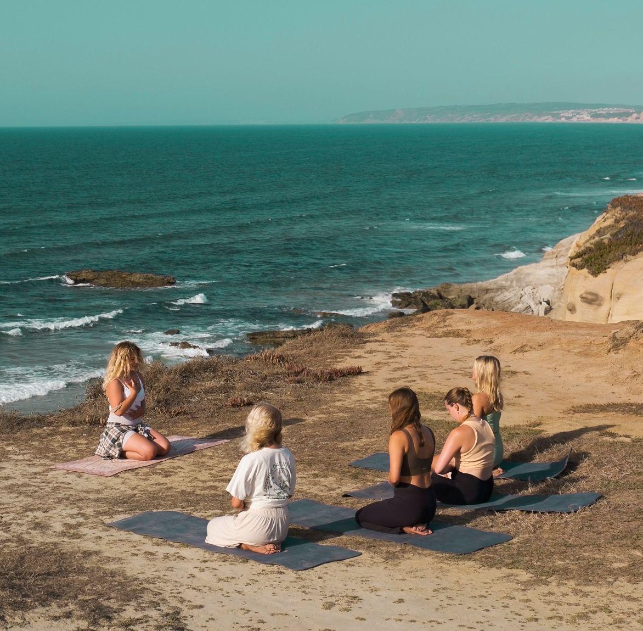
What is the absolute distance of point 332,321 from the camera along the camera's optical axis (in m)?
35.7

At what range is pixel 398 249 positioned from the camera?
176ft

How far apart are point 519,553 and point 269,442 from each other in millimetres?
2542

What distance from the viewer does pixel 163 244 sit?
53.2 metres

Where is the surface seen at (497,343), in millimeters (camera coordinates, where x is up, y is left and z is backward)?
(-639, -4015, -19922)

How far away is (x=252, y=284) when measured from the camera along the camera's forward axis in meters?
43.3

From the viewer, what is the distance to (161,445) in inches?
460

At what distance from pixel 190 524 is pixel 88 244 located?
45852 mm

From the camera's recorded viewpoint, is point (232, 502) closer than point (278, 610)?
No

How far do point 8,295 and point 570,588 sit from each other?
36259mm

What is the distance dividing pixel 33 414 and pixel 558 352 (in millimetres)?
10635

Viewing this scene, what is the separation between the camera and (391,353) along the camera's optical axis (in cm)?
1923

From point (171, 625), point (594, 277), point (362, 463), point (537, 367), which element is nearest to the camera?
point (171, 625)

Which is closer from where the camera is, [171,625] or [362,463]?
[171,625]

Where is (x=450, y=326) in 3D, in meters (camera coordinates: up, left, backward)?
(-0.28, -3.28, -22.27)

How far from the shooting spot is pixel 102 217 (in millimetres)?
63969

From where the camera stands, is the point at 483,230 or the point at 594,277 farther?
the point at 483,230

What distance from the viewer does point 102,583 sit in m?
7.38

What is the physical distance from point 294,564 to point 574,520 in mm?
3034

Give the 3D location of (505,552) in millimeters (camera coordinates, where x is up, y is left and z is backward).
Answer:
(-2213, -1717, -8164)

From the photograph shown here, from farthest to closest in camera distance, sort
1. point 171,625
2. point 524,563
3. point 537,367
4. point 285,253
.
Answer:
point 285,253, point 537,367, point 524,563, point 171,625

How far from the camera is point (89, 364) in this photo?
28203 mm

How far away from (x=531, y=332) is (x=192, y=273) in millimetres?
27997
